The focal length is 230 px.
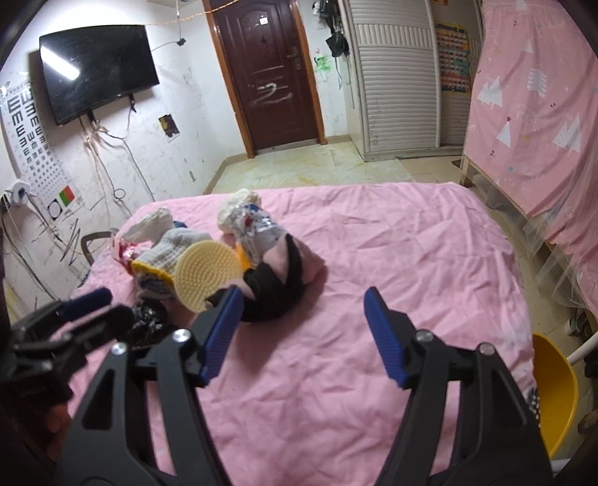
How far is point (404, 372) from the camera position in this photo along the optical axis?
6.1 centimetres

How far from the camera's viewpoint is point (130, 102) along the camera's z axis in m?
0.95

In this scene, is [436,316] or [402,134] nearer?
[436,316]

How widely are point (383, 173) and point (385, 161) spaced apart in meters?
0.23

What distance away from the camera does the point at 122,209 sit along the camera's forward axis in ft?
3.15

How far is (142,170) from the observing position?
1141 mm

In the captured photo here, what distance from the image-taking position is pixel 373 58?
130.2 cm

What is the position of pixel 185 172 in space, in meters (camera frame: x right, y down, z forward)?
(-0.957, -0.512, 1.662)

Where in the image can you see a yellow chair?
[555, 393]

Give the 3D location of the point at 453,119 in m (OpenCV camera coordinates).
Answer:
(1.407, -1.085, 1.600)

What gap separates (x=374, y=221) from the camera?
8.95 inches

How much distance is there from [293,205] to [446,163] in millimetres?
2031

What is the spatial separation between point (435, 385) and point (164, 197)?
65.61 inches

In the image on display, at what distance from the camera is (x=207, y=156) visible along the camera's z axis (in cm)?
206.8

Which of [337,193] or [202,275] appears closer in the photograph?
[202,275]

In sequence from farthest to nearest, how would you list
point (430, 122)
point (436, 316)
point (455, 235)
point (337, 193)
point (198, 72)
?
point (198, 72) → point (430, 122) → point (337, 193) → point (455, 235) → point (436, 316)

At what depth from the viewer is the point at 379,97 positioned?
152.1cm

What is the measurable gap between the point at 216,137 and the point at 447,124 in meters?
2.42
